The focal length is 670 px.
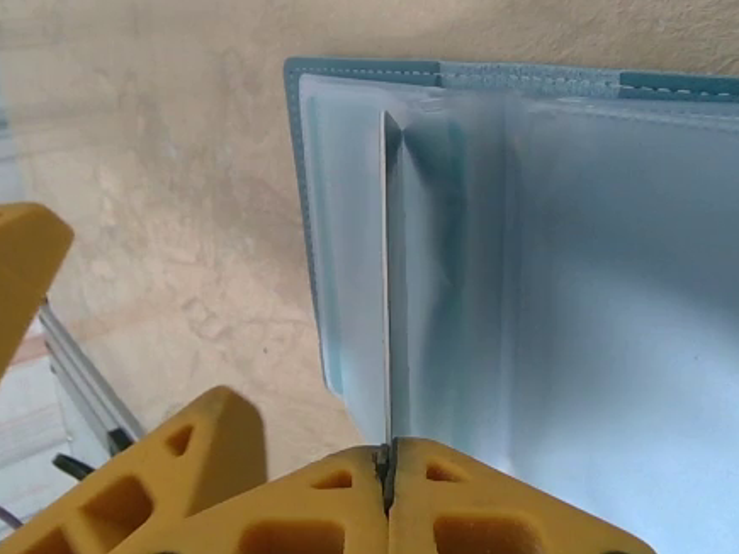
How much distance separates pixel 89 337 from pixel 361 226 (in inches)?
16.25

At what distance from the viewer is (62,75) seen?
37.6 cm

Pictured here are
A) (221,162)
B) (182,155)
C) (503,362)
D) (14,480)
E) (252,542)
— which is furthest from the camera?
(14,480)

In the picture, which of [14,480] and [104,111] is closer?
[104,111]

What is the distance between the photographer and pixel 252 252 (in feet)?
0.800

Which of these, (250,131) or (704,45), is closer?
(704,45)

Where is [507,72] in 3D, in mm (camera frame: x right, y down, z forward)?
(27, -40, 126)

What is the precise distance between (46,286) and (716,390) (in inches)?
6.96

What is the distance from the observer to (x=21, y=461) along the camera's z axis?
2.338 ft

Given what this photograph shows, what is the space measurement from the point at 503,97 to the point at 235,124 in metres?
0.127

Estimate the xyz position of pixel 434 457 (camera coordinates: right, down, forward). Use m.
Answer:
(0.008, 0.023, 0.086)

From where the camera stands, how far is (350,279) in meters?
0.173

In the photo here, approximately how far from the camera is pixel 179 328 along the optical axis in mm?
337

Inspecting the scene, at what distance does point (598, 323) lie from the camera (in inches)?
4.60

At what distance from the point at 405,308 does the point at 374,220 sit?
0.070 feet

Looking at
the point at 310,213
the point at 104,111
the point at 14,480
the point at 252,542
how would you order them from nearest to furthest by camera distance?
the point at 252,542 → the point at 310,213 → the point at 104,111 → the point at 14,480

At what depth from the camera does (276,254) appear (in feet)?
0.754

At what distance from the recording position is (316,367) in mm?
231

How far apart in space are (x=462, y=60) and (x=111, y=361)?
0.407m

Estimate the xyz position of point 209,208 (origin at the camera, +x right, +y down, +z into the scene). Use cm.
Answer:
(-6.2, -2.7, 26.3)

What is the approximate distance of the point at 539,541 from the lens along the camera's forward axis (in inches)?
2.70

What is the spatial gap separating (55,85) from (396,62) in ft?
1.037

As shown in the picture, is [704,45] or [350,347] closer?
[704,45]
